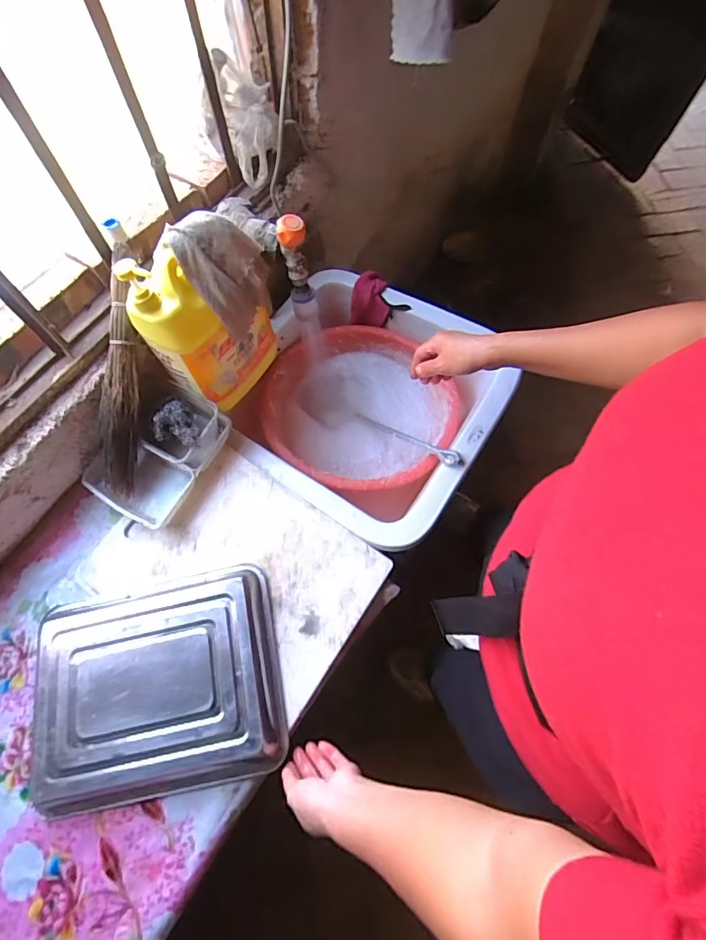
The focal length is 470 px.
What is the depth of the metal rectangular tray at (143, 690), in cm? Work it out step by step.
Edge pixels: (32, 718), (279, 665)
True size: about 33.9 cm
Apparent size = sqrt((279 - 32)^2 + (718 - 665)^2) = 253 px
Depth = focal length * true size / apparent size = 470 * 33.9 / 253 = 63.0 cm
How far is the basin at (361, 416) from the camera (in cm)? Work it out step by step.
Edge pixels: (261, 406), (463, 406)
True size: about 38.9 cm
Apparent size = 463 - 261 = 202 px
Depth = focal length * true size / apparent size = 470 * 38.9 / 202 = 90.5 cm
